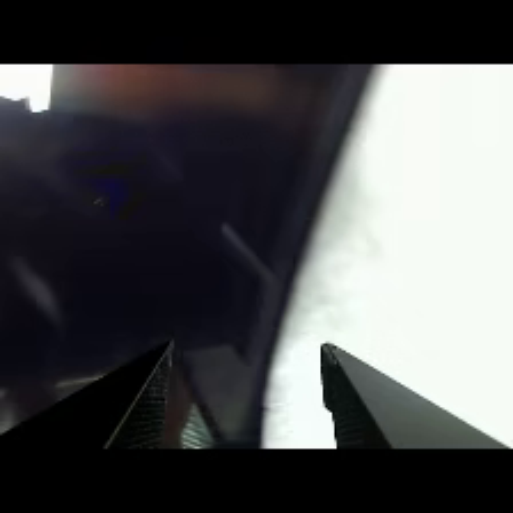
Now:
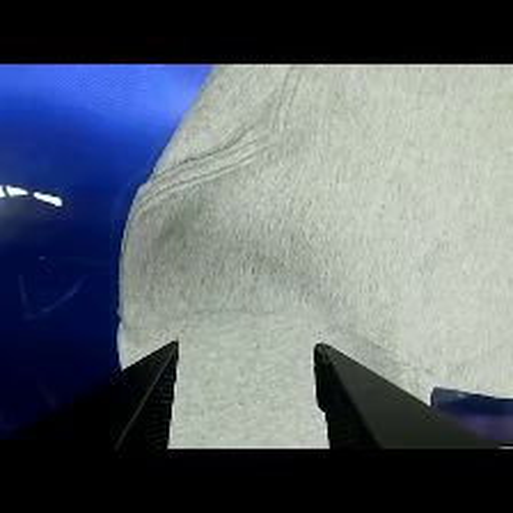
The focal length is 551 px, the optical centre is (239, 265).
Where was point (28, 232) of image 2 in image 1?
out of view
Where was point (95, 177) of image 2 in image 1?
out of view
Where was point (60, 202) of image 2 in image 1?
out of view
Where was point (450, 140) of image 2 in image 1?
out of view
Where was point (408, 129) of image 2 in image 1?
out of view
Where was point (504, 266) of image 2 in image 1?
out of view
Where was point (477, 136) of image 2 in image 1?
out of view
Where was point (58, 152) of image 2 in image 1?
out of view
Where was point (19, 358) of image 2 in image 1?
out of view
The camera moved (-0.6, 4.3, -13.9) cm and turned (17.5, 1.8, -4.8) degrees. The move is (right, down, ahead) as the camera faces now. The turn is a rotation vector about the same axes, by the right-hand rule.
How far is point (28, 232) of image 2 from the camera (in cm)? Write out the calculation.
Same point in image 1: out of view, so can't triangulate
Depth ≈ 29.6 cm
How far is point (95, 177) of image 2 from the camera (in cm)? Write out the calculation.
Same point in image 1: out of view, so can't triangulate
Depth ≈ 30.1 cm
